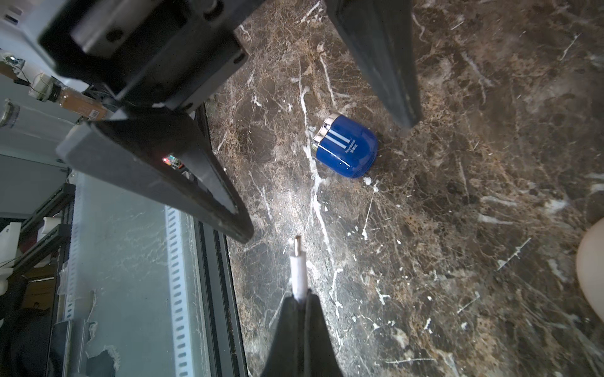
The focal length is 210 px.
[request] Which of these is closer to the viewer: the point at 532,244 or the point at 449,16?
[reply] The point at 532,244.
[request] Does the camera see the point at 477,112 at a greater distance than the point at 107,360? Write 1 for yes and 0 for no.
[reply] 0
[request] Can you tell how far the point at 112,358 is from the camera (millimeters)?
[reply] Approximately 376 millimeters.
[request] depth of the point at 492,190
[millimeters]
[reply] Approximately 189 millimeters.
[request] What depth would a depth sensor at the camera report for the point at 92,306 (millimeters)?
[reply] Approximately 439 millimeters.
[request] What is the Euclidean distance between the point at 477,112 and the point at 107,360 (millimeters)?
[reply] Approximately 662 millimeters.
